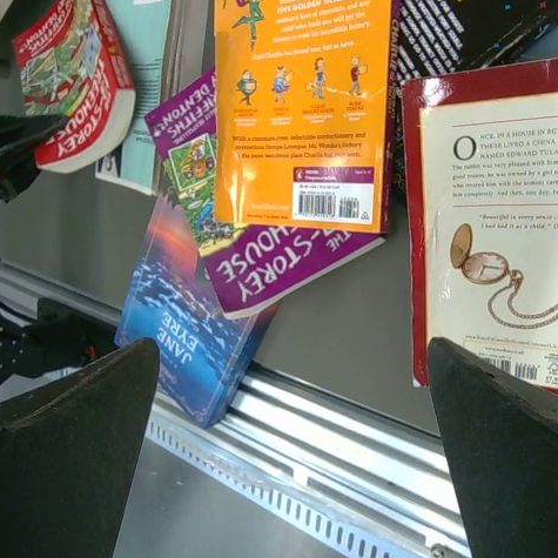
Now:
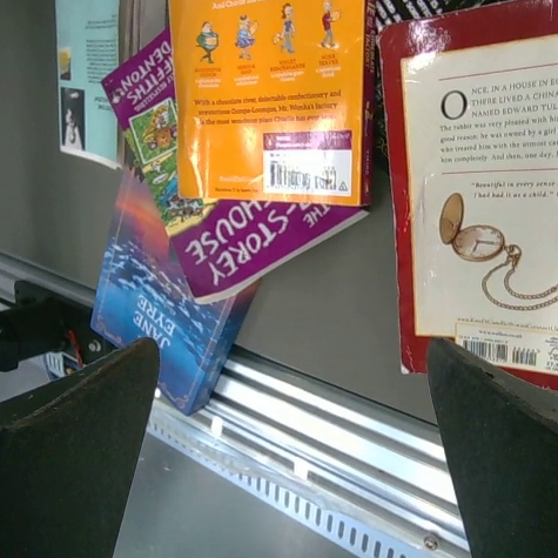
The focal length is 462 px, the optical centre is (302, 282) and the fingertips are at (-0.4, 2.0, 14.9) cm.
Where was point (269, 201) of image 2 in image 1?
[296, 227]
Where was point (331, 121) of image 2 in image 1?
[356, 158]
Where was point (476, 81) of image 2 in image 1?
[484, 129]
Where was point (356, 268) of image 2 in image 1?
[372, 290]
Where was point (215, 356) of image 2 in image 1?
[235, 371]
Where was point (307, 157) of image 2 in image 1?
[333, 189]
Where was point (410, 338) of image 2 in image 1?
[422, 354]
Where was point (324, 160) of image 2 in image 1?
[348, 192]
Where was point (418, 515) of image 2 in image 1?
[427, 525]
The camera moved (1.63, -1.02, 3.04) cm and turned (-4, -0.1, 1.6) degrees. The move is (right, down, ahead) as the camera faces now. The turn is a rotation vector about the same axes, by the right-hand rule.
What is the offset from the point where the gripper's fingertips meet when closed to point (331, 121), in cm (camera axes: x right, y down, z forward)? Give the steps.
Match in image 1: (356, 158)
Lens distortion: small
Without the rotation = (356, 158) rotated by (4, 0.1, -1.6) degrees = (354, 121)
Shift in x = 354 - 331 = 23 px
Pixels from centre = 354 - 302 = 52 px
Depth = (focal length * move right - pixels from centre * move ahead) / shift = (462 * 1.63 - 52 * 3.04) / 23 = (753.06 - 158.08) / 23 = 594.98 / 23 = 25.9 cm
Right of the camera = (x - centre x) * depth / focal length = (331 - 302) * 25.9 / 462 = 1.6 cm
Down from the camera = (y - centre y) * depth / focal length = (121 - 282) * 25.9 / 462 = -9.0 cm
Offset = (right, down, depth) - fingertips = (1.6, -9.0, 25.9) - (-0.4, 2.0, 14.9) = (2.0, -11.0, 11.0) cm
Between the fingers? no
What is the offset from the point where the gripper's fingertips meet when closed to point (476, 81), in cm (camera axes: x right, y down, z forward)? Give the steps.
Match in image 1: (484, 129)
Lens distortion: small
Without the rotation = (484, 129) rotated by (4, 0.1, -1.6) degrees = (485, 87)
Shift in x = 485 - 476 = 9 px, too small to triangulate
Depth ≈ 21.6 cm
Right of the camera = (x - centre x) * depth / focal length = (476 - 302) * 21.6 / 462 = 8.1 cm
Down from the camera = (y - centre y) * depth / focal length = (81 - 282) * 21.6 / 462 = -9.4 cm
Offset = (right, down, depth) - fingertips = (8.1, -9.4, 21.6) - (-0.4, 2.0, 14.9) = (8.5, -11.4, 6.7) cm
Between the fingers? no
